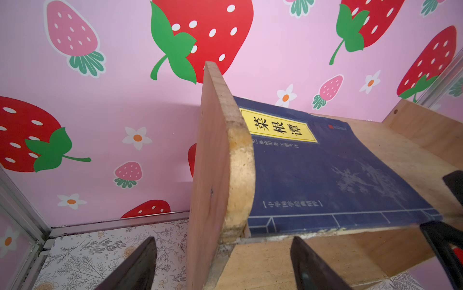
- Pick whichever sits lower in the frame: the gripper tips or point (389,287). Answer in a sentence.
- Point (389,287) is lower in the frame.
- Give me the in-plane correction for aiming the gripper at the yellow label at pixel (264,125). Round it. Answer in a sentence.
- Move 0.04m to the right and 0.04m up.
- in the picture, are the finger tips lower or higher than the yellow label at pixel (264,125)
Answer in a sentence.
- The finger tips are lower in the picture.
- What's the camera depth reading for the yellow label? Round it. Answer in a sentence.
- The yellow label sits about 0.17m away.
